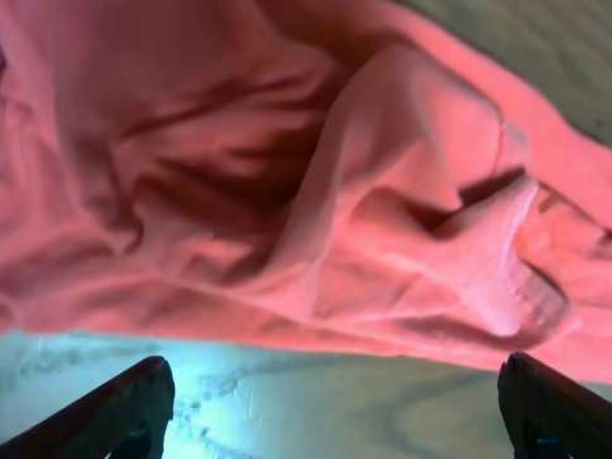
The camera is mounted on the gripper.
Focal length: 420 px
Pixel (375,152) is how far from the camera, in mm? Somewhere near 179mm.
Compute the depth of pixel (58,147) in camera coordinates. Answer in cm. Roughly 16.2cm.
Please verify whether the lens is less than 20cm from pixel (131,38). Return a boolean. true
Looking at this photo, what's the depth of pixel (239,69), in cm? Looks like 17.8cm.
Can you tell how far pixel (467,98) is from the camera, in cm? The camera is 20.2cm from pixel (467,98).
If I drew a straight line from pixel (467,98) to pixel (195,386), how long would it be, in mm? ~193mm
